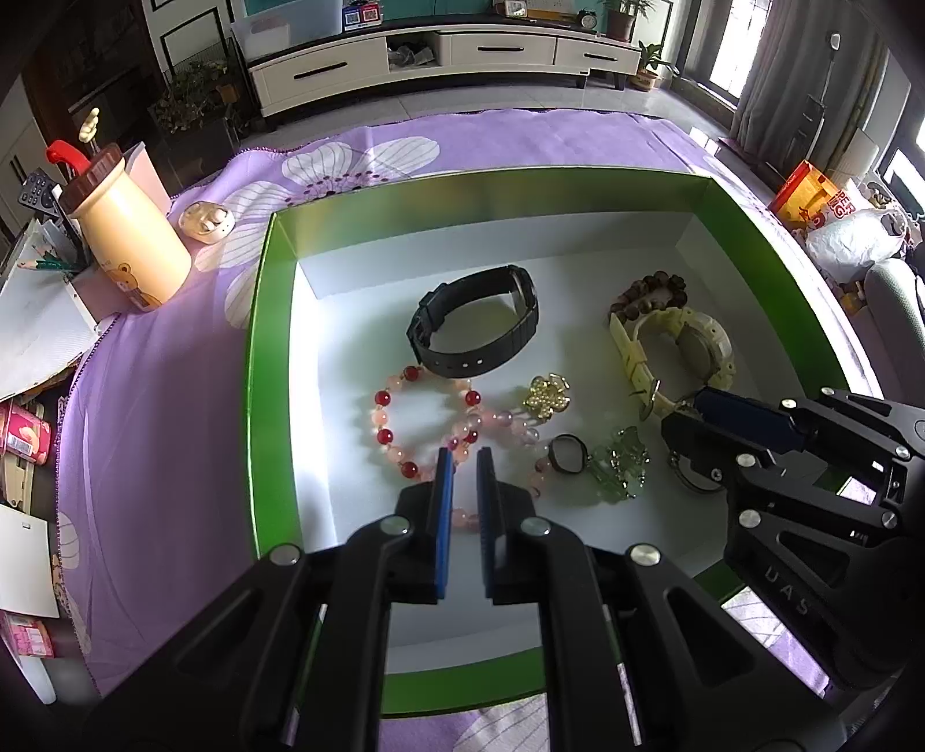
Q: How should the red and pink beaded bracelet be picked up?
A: Grip it gently by a few beads and lift slowly so the string isn't strained or snagged.
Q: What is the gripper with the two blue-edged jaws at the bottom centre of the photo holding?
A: It doesn't appear to be holding anything, as there is only a gap between its jaws.
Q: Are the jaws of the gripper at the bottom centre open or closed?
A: Slightly open
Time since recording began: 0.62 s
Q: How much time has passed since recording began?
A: 0.62 s
